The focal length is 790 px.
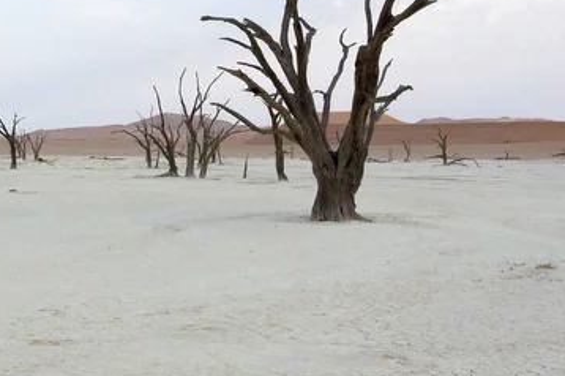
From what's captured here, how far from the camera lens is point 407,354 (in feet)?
11.5

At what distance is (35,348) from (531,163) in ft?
95.4

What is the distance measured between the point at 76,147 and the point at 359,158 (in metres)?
49.5

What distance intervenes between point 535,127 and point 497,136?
280 inches

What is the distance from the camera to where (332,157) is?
26.1ft

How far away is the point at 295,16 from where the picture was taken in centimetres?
806

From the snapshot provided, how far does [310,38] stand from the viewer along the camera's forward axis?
821 centimetres

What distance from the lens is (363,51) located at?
758cm

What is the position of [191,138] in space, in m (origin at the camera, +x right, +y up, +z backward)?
(-1.90, 1.04, -16.50)

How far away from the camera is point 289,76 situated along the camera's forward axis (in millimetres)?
7962

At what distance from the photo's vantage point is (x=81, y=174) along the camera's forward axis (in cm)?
1718

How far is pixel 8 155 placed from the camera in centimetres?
3697

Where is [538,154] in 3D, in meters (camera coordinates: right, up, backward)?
(13.19, 1.77, -41.83)

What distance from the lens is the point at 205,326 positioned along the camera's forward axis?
12.9 feet

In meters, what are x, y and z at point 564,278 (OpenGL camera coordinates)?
(1.80, -0.58, -5.22)

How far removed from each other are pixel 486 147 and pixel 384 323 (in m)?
46.4
